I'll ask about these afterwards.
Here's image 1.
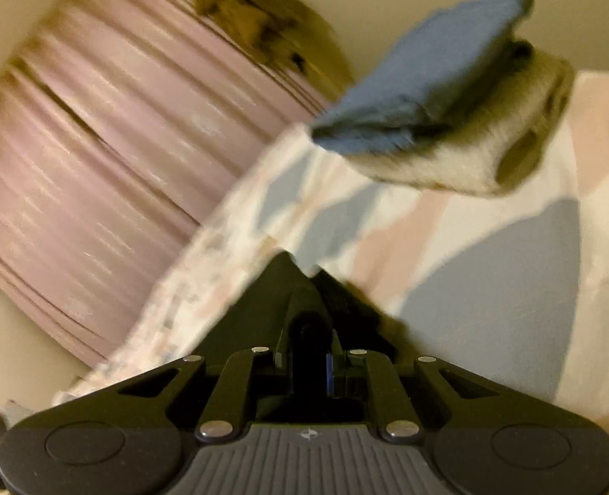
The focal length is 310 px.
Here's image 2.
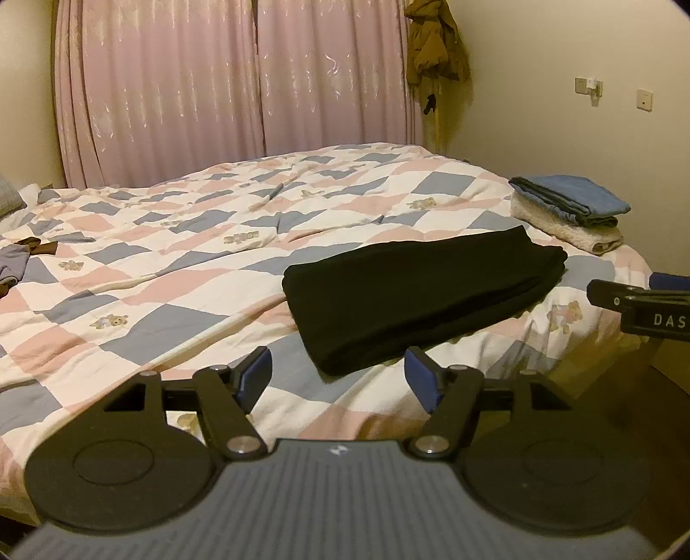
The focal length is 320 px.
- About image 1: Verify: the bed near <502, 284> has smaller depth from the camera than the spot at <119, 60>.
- Yep
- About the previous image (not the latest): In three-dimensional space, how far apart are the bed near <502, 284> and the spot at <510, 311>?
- About 0.018 metres, straight-line.
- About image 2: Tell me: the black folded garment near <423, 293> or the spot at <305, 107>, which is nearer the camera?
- The black folded garment near <423, 293> is in front.
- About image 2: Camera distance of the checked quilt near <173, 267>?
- Maybe 0.601 metres.
